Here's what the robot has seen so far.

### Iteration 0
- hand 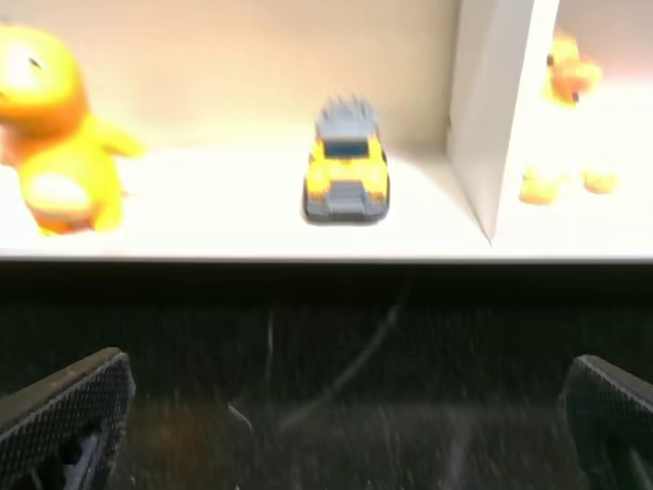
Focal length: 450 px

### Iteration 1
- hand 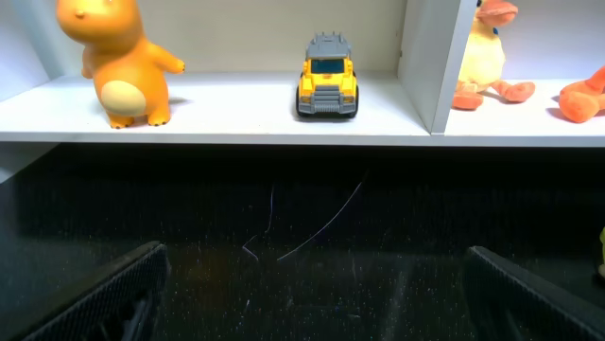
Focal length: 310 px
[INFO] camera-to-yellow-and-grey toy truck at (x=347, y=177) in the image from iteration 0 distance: 31.2cm
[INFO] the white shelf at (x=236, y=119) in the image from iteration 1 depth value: 32.0cm
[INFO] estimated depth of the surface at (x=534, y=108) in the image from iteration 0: 26.8cm
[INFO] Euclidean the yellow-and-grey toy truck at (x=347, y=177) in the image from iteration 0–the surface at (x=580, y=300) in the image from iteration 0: 25.3cm
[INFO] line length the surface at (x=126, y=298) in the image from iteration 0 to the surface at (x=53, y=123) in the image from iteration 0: 19.1cm
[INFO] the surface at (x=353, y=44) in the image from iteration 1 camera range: 43.0cm
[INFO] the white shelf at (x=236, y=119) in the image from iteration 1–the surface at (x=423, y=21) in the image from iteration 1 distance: 22.2cm
